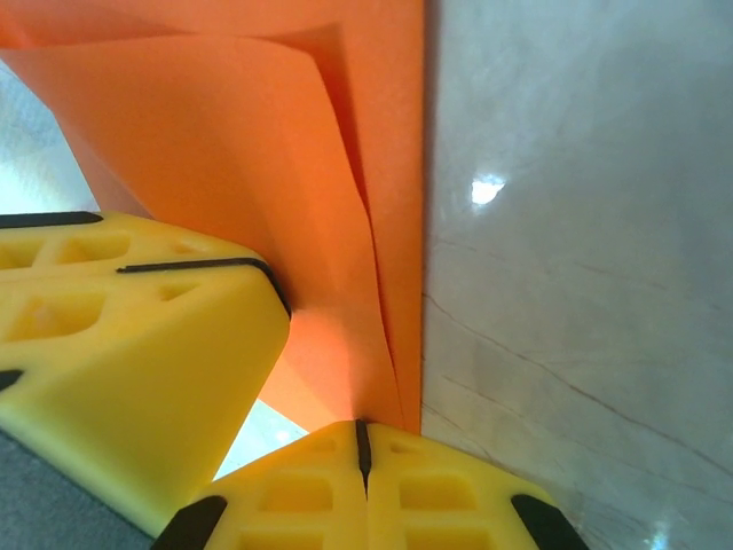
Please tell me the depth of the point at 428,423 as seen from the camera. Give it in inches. about 3.1 inches
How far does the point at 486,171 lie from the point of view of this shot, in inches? about 1.7 inches
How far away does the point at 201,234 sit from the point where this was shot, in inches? about 3.2 inches
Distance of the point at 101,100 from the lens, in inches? about 3.0 inches
